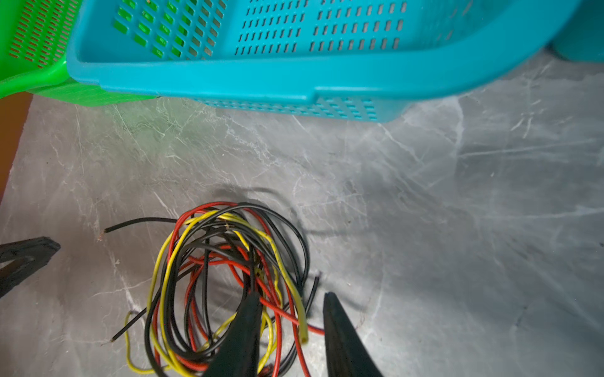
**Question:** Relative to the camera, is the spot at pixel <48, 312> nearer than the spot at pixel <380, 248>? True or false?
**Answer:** false

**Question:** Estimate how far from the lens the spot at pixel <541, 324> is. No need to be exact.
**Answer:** 12cm

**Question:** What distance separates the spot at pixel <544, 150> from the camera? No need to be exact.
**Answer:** 13cm

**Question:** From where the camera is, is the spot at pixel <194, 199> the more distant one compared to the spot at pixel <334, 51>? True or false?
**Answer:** true

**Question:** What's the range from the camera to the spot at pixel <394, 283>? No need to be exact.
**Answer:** 14cm

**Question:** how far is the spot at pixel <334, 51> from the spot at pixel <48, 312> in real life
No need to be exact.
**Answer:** 48cm

